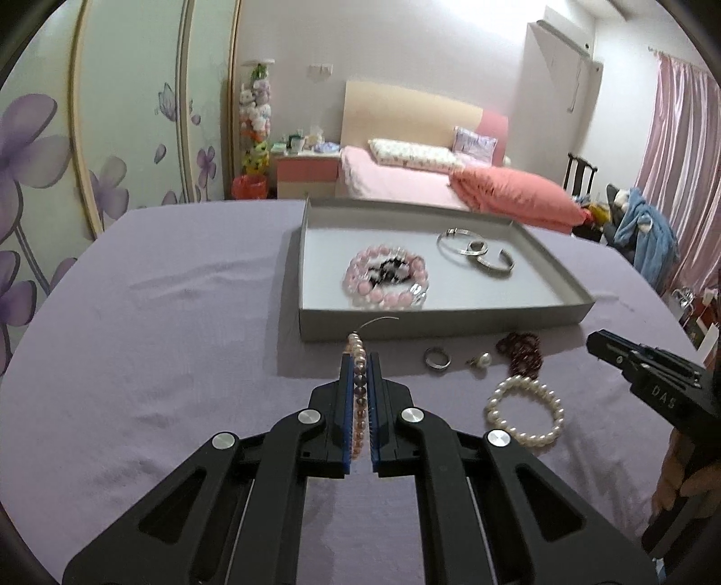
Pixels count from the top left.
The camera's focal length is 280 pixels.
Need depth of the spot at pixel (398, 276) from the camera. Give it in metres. About 0.272 metres.
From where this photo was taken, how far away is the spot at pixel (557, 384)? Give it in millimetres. It's about 193 millimetres away.
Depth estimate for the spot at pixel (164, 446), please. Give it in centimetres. Maybe 12.1 centimetres.
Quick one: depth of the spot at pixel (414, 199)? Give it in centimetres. Maybe 129.7 centimetres.
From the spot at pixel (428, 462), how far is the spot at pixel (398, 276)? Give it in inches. About 8.9 inches.
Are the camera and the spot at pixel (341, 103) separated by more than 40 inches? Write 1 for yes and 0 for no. 1
